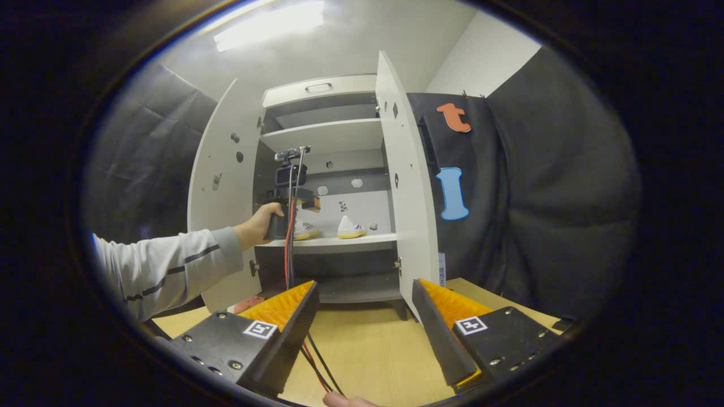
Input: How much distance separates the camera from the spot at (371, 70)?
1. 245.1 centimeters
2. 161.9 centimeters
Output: 2. 161.9 centimeters
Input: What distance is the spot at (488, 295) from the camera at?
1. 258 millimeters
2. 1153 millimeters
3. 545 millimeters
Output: 3. 545 millimeters
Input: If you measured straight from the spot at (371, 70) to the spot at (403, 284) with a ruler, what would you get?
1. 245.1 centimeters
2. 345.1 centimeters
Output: 1. 245.1 centimeters
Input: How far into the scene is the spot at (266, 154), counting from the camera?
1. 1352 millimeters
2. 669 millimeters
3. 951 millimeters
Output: 2. 669 millimeters
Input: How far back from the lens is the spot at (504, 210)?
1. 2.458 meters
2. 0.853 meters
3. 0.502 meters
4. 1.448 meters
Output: 2. 0.853 meters
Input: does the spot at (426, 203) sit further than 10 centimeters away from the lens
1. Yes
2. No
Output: 1. Yes
